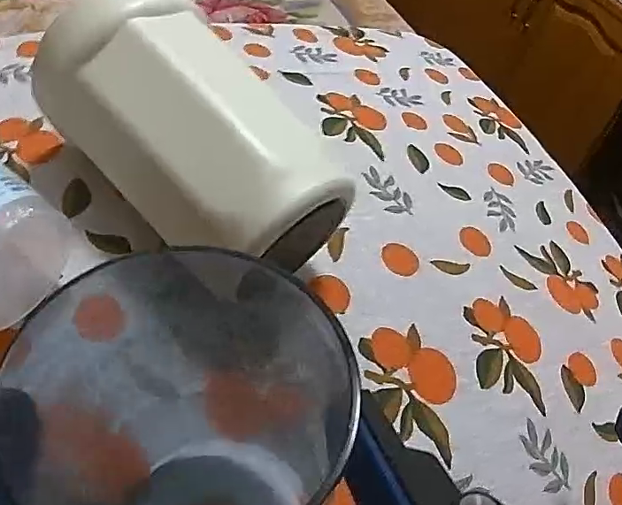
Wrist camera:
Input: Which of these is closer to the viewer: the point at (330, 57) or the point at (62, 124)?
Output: point at (62, 124)
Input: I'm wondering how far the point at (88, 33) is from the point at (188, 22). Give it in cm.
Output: 4.1
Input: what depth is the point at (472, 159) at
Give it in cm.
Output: 35.0
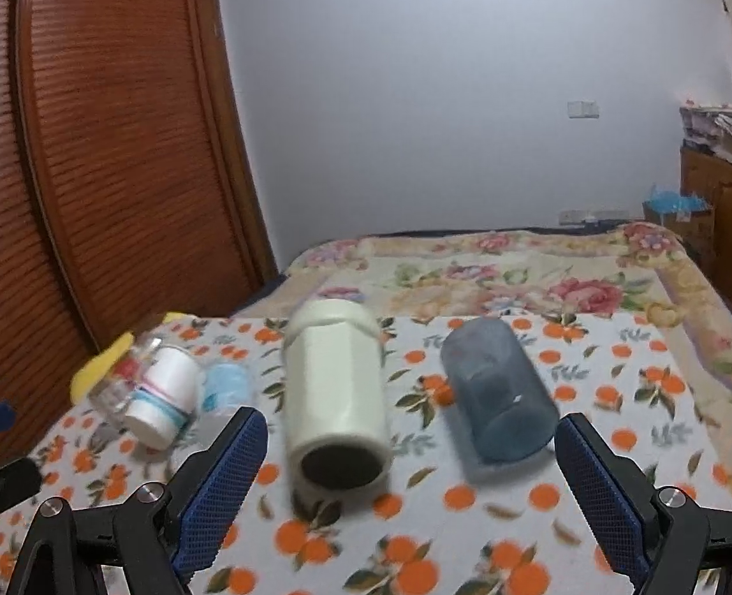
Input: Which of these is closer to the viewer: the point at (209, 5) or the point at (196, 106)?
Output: point at (196, 106)
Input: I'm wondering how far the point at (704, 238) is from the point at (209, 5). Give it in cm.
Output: 288.4
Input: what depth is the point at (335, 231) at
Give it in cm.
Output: 240.4
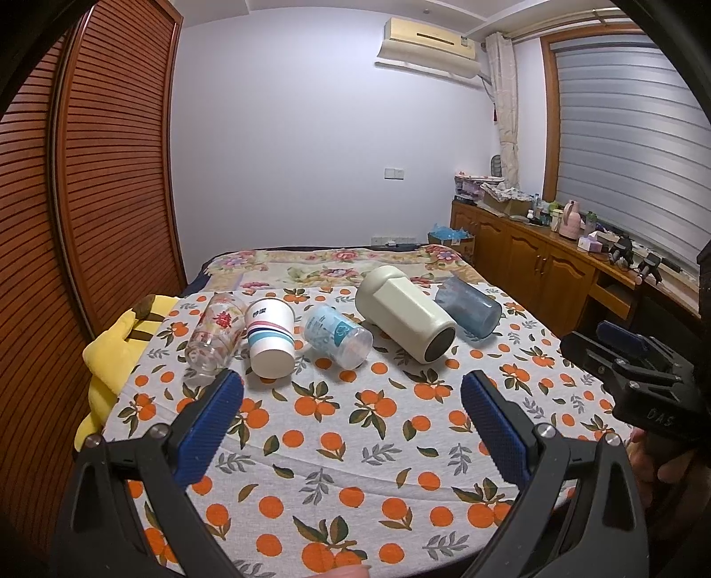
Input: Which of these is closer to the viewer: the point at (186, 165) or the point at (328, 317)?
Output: point at (328, 317)
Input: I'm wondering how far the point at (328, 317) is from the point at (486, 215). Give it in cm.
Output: 194.2
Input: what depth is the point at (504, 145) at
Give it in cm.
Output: 176.7
